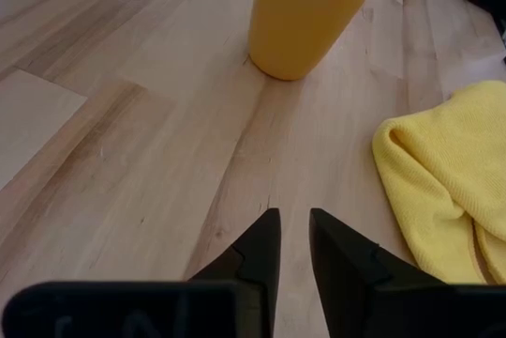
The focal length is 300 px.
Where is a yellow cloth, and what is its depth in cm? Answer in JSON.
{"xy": [462, 182], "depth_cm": 21.8}
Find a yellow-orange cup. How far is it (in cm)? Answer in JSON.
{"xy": [298, 26], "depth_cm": 21.0}
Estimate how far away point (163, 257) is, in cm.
14.9
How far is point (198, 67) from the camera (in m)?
0.228
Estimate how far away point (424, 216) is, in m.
0.202
